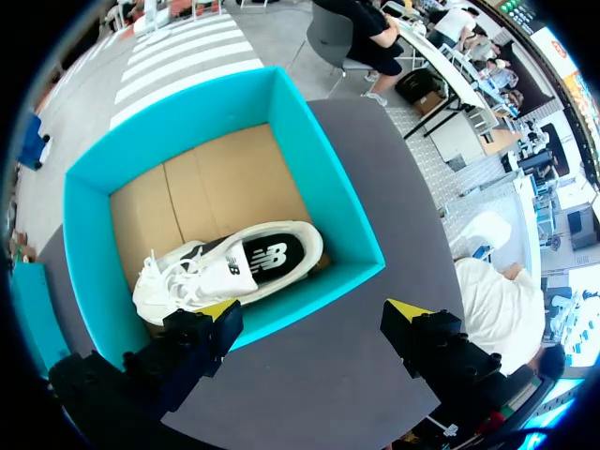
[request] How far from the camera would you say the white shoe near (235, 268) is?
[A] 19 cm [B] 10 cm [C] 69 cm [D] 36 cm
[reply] A
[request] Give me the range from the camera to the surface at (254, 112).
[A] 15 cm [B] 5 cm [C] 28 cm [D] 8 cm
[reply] C
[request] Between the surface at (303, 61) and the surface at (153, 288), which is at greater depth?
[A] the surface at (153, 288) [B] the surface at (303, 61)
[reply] B
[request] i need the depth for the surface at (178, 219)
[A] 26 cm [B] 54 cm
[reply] A
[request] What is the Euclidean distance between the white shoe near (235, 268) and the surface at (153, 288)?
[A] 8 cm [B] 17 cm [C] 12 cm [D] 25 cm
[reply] C
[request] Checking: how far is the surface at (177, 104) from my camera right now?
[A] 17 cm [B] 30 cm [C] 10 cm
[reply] A
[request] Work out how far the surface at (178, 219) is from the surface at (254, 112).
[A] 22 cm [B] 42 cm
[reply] A
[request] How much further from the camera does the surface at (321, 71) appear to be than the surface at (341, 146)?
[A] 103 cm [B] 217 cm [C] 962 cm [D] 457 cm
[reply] A
